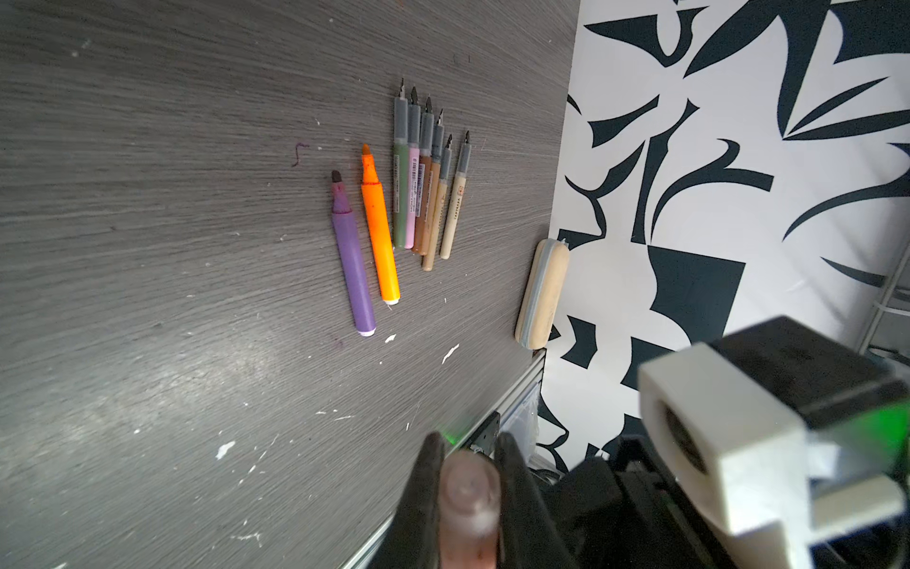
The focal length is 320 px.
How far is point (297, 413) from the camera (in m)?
0.239
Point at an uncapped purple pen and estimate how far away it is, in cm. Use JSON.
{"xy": [352, 266], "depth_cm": 23.6}
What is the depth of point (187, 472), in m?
0.188
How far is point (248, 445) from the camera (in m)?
0.213
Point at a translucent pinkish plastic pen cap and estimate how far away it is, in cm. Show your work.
Pixel: (469, 497)
Edge pixels: (438, 509), (500, 509)
Apparent size = 500 - 438 = 62 px
Real size ~ 1.3 cm
Depth = focal length * real size / apparent size = 320 * 1.3 / 62 = 6.7 cm
